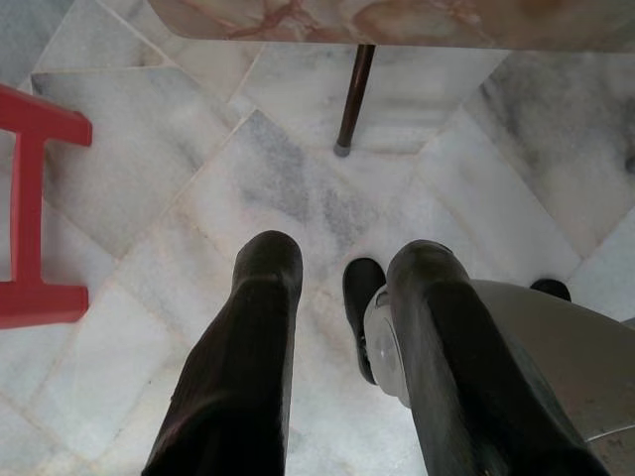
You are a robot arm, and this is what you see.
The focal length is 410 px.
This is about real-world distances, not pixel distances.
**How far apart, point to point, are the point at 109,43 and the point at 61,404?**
Approx. 0.598 metres.

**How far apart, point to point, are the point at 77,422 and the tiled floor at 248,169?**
Approx. 0.498 metres.

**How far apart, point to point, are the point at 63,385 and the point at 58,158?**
Approx. 0.373 metres.

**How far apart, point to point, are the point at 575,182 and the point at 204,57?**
Approx. 0.634 metres.

